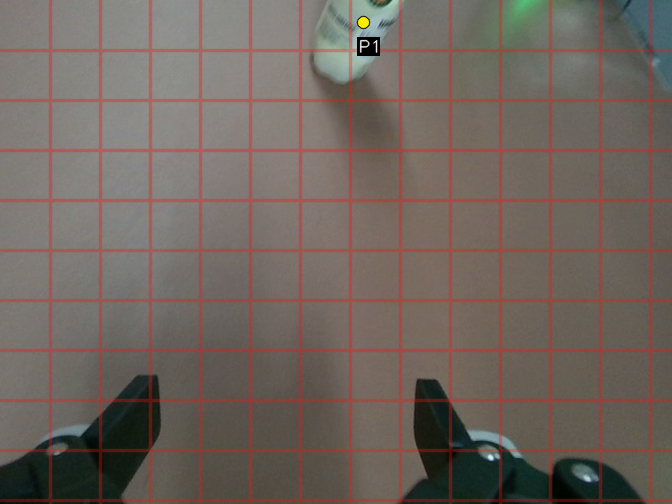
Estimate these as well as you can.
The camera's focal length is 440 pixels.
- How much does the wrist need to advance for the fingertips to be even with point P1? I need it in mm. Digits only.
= 293
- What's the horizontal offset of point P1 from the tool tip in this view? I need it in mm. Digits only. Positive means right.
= 58
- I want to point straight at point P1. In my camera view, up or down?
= up
